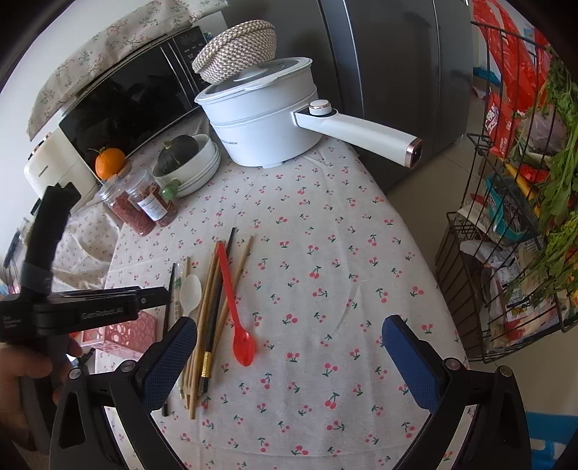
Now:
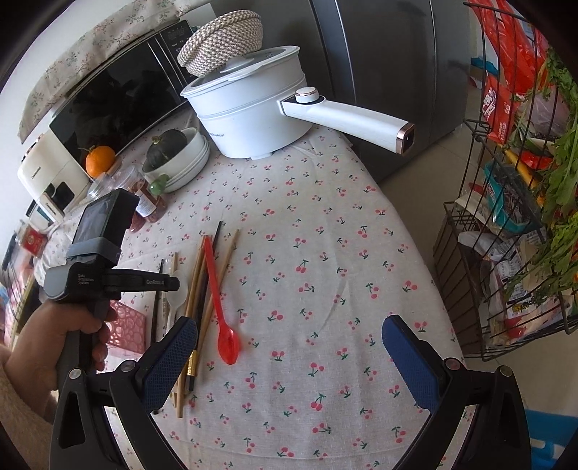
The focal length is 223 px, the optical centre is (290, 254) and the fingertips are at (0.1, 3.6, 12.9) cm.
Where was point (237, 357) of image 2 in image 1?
[253, 359]
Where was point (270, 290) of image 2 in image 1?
[284, 294]
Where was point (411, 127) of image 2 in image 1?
[419, 142]
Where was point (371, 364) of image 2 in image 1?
[382, 363]
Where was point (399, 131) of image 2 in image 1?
[408, 146]
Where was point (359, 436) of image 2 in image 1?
[371, 433]
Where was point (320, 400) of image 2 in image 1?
[334, 398]
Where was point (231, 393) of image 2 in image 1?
[246, 394]
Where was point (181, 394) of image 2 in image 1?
[194, 395]
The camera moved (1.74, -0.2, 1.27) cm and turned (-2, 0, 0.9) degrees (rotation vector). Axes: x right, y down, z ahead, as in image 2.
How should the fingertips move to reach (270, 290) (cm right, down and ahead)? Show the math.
Match in image 1: (284, 294)
Lens distortion: small
With the camera's turn undone = (284, 294) rotated by (2, 0, -0.9) degrees = (285, 286)
Parallax in x = 285 - 270 = 15 px
Pixels from centre = 285 - 290 = -5 px
Depth = (focal length * move right - pixels from centre * move ahead) / parallax = (223 * 1.74 - (-5) * 1.27) / 15 = (388.02 - (-6.35)) / 15 = 394.37 / 15 = 26.3 cm
Right of the camera = (x - centre x) * depth / focal length = (270 - 290) * 26.3 / 223 = -2.4 cm
Down from the camera = (y - centre y) * depth / focal length = (290 - 254) * 26.3 / 223 = 4.2 cm
From the fingertips = (right, down, depth) - fingertips = (-2.4, 4.2, 26.3) - (0.1, 3.6, 12.9) = (-2.5, 0.6, 13.4) cm
Between the fingers? no
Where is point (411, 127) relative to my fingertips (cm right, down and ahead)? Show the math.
Match in image 1: (419, 142)
Lens distortion: too large to triangulate
Estimated depth ~ 19.4 cm
Right of the camera ~ 13.6 cm
Down from the camera ~ -14.3 cm
From the fingertips = (right, down, depth) - fingertips = (13.6, -14.3, 19.4) - (0.1, 3.6, 12.9) = (13.5, -17.9, 6.5) cm
Between the fingers? no
